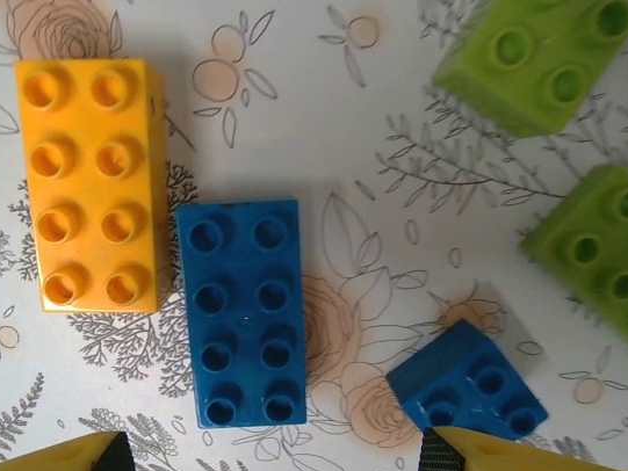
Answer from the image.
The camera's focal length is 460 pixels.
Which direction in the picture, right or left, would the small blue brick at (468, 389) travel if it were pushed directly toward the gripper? left
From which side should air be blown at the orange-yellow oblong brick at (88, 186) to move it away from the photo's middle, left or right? right
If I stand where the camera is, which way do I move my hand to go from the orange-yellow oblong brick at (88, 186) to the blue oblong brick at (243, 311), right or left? right
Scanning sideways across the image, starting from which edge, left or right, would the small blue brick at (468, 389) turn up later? left
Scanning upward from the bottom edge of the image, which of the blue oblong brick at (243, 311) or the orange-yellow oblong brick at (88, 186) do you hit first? the blue oblong brick
